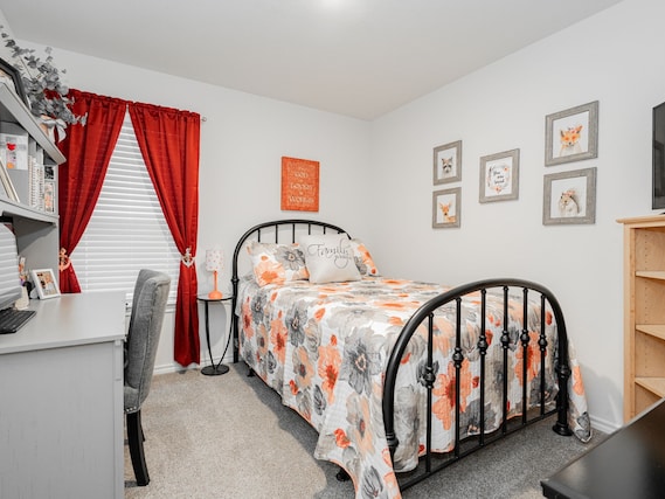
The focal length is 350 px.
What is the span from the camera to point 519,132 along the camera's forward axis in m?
2.57

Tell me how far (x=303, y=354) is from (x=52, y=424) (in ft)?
3.71

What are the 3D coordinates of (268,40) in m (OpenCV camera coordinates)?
(-0.45, -1.44, 2.42)

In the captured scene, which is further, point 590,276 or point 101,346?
point 590,276

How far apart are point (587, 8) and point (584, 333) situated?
1934 millimetres

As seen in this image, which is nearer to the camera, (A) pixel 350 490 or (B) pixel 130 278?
(A) pixel 350 490

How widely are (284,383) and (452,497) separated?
1.01 meters

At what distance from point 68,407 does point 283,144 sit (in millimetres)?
2811

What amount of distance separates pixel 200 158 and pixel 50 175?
43.8 inches

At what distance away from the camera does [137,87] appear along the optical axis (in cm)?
275

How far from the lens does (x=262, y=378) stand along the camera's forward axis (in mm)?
2486

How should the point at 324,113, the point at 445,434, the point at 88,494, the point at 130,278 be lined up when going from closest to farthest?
1. the point at 88,494
2. the point at 445,434
3. the point at 130,278
4. the point at 324,113

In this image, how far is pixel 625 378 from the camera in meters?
1.78

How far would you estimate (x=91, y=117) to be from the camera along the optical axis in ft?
8.15

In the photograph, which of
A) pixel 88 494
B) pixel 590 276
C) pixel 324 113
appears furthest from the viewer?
pixel 324 113

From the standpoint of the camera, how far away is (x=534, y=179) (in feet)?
8.15

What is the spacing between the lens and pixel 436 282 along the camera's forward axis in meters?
3.19

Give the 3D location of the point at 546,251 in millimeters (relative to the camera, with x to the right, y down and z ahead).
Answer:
(1421, 16, 2419)

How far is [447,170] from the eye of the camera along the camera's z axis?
3.08m

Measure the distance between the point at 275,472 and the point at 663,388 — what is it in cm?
182

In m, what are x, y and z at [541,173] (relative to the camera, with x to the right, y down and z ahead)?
(1.41, -0.51, 2.45)

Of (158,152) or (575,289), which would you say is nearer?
(575,289)

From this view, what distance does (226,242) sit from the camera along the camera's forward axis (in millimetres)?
3116
